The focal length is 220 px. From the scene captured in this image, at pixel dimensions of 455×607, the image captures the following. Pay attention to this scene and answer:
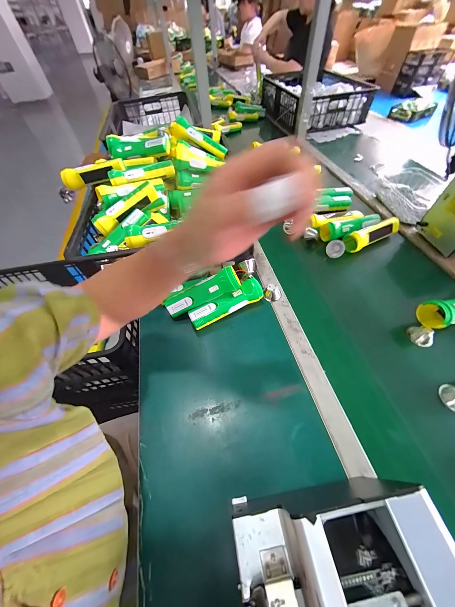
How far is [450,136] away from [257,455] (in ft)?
5.146

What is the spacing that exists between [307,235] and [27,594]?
27.77 inches

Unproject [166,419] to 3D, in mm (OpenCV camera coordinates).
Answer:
(-105, 200, 374)

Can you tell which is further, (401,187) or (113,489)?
(401,187)

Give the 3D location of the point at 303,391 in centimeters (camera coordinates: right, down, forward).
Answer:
(12.8, 14.8, 36.6)

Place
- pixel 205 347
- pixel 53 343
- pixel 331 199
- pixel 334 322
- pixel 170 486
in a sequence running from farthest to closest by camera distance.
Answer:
pixel 331 199 → pixel 334 322 → pixel 205 347 → pixel 170 486 → pixel 53 343

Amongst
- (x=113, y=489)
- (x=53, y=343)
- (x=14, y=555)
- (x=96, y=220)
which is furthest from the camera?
(x=96, y=220)

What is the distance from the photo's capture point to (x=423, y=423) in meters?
0.352

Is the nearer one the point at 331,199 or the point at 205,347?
the point at 205,347

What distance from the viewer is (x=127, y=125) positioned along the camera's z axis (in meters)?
1.247

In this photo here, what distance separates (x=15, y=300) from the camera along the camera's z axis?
226 millimetres

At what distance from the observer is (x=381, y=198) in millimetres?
703

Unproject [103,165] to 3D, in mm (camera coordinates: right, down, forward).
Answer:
(-327, -363, 574)

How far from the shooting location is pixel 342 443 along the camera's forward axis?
0.332 metres

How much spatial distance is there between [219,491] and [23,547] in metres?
0.227

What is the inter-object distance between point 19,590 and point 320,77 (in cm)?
218.1

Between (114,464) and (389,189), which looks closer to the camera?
(114,464)

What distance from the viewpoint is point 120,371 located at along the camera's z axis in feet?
2.167

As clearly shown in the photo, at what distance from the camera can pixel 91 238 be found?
526mm

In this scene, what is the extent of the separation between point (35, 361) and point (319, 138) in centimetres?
139.0

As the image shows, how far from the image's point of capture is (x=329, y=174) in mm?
870

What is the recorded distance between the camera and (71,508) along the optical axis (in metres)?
0.206

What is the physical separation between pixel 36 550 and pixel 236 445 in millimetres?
246
